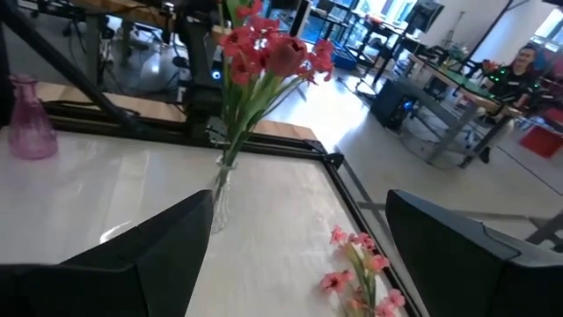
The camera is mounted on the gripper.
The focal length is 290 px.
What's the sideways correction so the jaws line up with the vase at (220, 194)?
11.2 centimetres left

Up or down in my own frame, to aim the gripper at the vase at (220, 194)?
down

